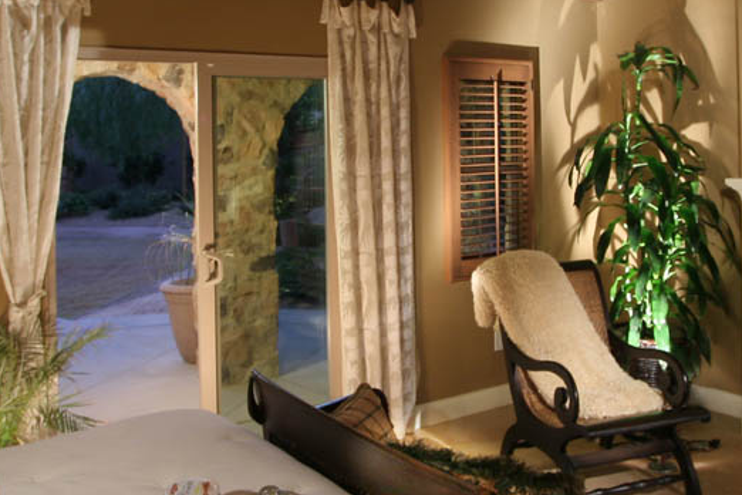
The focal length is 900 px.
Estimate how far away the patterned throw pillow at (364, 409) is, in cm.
244.7
